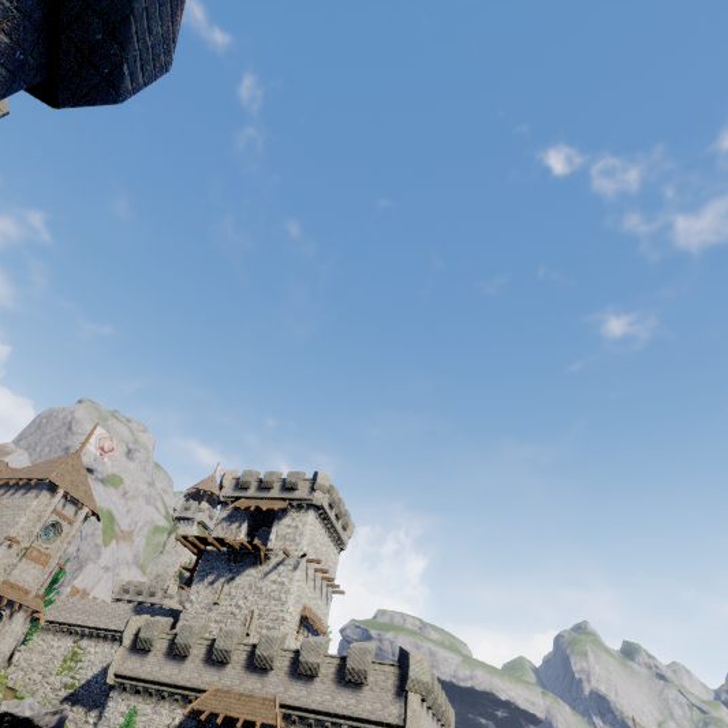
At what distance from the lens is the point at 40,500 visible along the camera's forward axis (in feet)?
121

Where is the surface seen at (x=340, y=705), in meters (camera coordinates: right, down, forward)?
(-1.41, 19.57, 23.93)

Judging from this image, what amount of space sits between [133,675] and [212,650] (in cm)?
554

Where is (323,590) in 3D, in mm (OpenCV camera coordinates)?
(-4092, 21920, 40778)

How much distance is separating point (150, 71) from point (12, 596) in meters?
44.8

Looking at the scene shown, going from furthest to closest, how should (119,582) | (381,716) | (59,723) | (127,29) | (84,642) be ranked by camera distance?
1. (119,582)
2. (84,642)
3. (59,723)
4. (381,716)
5. (127,29)

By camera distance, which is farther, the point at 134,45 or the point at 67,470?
the point at 67,470

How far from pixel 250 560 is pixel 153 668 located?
36.7 feet

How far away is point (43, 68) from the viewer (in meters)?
3.52

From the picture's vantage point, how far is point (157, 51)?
456 cm

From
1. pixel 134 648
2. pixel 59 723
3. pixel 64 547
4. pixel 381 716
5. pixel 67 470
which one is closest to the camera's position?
pixel 381 716

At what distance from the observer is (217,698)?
2506 cm

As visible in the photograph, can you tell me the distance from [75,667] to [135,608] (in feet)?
24.0

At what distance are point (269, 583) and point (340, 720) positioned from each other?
548 inches

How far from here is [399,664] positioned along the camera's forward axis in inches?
978

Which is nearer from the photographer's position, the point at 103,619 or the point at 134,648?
the point at 134,648

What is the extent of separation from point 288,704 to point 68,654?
33.4 metres

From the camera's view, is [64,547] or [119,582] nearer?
[64,547]

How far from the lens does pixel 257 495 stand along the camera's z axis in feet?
137

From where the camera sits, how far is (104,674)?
40.4 metres

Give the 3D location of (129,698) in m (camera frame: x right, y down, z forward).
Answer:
(-15.35, 21.80, 26.69)

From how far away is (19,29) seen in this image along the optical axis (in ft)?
10.2

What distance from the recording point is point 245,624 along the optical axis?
33.6 m
